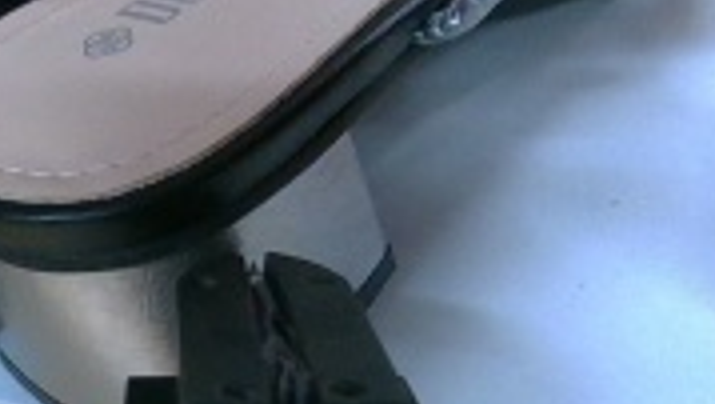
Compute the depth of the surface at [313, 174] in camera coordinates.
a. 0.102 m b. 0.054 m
a. 0.102 m
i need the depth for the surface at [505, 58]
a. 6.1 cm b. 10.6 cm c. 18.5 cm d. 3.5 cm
c. 18.5 cm
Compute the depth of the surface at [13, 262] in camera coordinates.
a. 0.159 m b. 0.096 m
b. 0.096 m
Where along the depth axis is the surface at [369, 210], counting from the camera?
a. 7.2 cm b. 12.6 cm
b. 12.6 cm
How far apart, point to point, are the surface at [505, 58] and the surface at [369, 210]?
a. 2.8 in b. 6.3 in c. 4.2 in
a. 2.8 in
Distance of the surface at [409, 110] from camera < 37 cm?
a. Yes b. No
a. Yes
